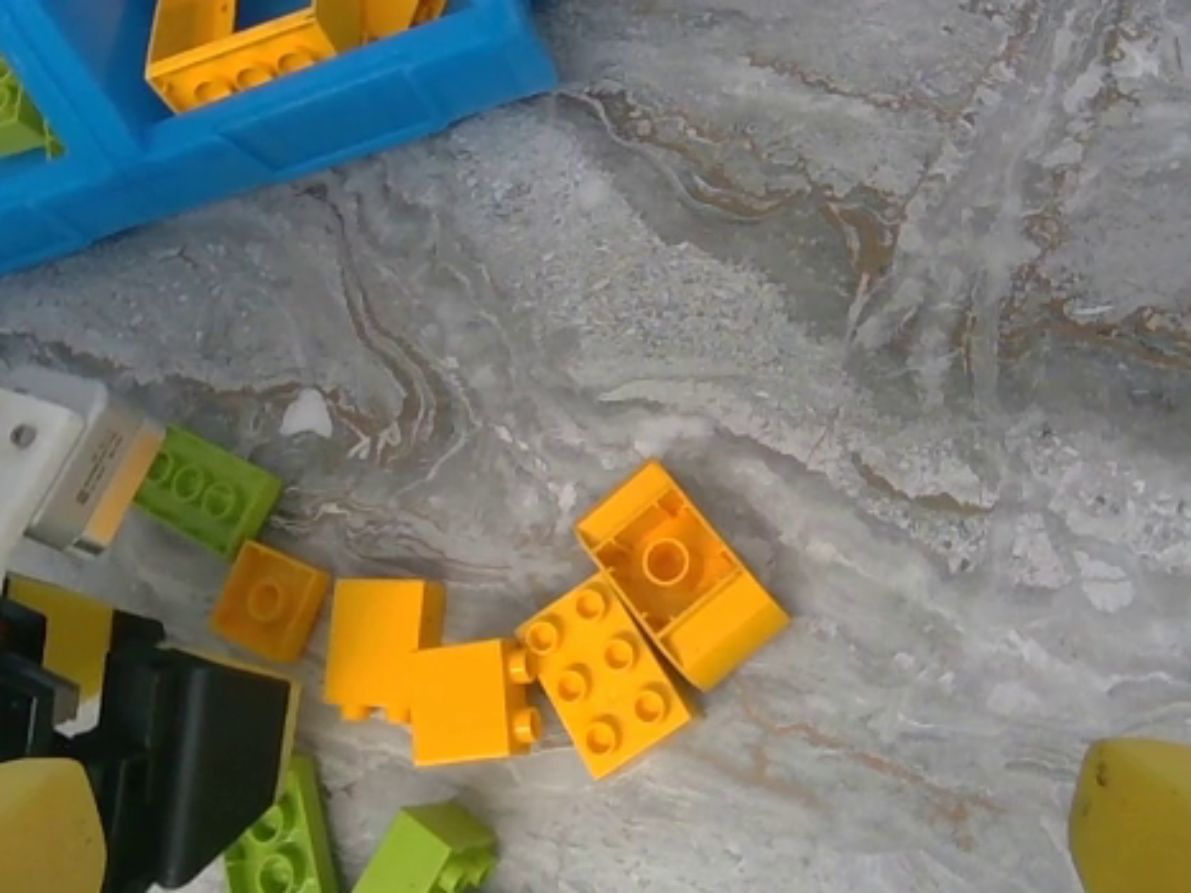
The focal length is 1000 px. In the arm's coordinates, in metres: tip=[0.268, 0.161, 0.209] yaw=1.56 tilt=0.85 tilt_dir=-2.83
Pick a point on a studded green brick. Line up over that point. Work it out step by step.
Studded green brick: pixel (437, 853)
Spot straight below the gripper: (833, 783)
Error right in the image ≈ -0.101 m
Error up in the image ≈ -0.015 m
Image right, in the arm's axes = (cos(yaw), sin(yaw)) = (cos(1.56), sin(1.56)) = (0.011, 1.000)
Image up, in the arm's axes = (-sin(yaw), cos(yaw)) = (-1.000, 0.011)
Move = error right · image right + error up · image up = -0.101 · (0.011, 1.000) + (-0.015) · (-1.000, 0.011) = (0.014, -0.101) m
Target = tip + move = (0.268, 0.161) + (0.014, -0.101) = (0.282, 0.060) m
Distance to move = √(0.014² + (-0.101)²) = 0.102 m
Lined up before moving (within 0.02 m)? 0.102 ≥ 0.02, so no
